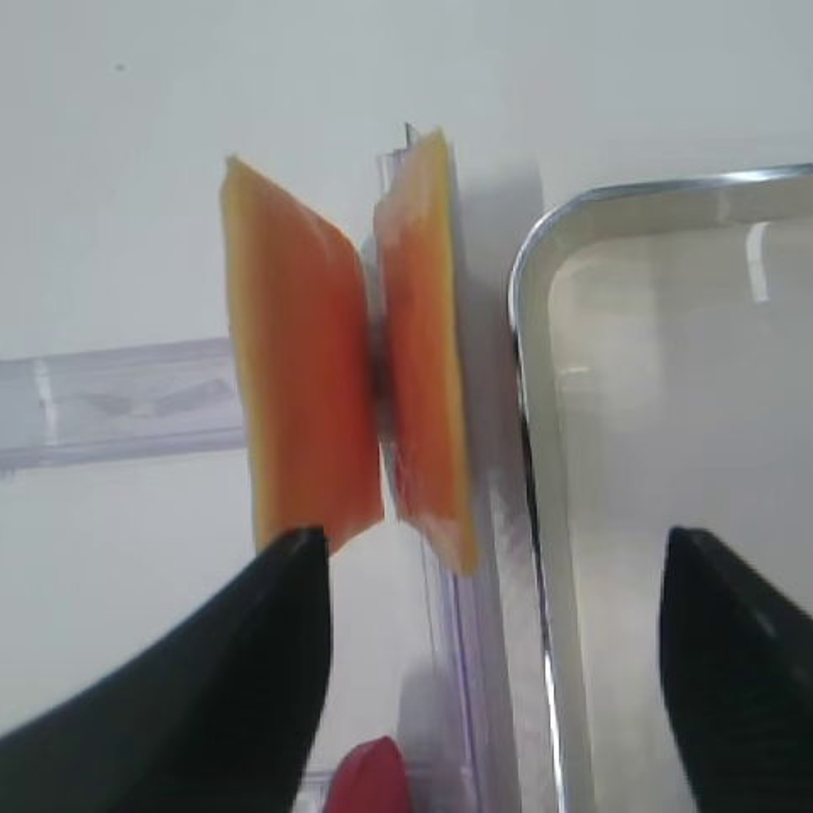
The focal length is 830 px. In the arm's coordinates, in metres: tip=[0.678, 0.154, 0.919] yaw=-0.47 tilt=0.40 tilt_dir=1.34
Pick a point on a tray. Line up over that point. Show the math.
Tray: pixel (537, 510)
Going straight down, the gripper lands at: (531, 469)
Offset right in the picture ≈ 0.001 m
Offset up in the picture ≈ -0.012 m
Picture right, in the arm's axes = (cos(yaw), sin(yaw)) = (cos(-0.47), sin(-0.47)) = (0.892, -0.453)
Picture up, in the arm's axes = (-sin(yaw), cos(yaw)) = (0.453, 0.892)
Move = offset right · picture right + offset up · picture up = 0.001 · (0.892, -0.453) + (-0.012) · (0.453, 0.892) = (-0.005, -0.011) m
New position = tip + move = (0.678, 0.154) + (-0.005, -0.011) = (0.673, 0.143) m
Length of the move = √((-0.005)² + (-0.011)²) = 0.012 m
Lined up already (within 0.02 m)? 0.012 < 0.02, so yes
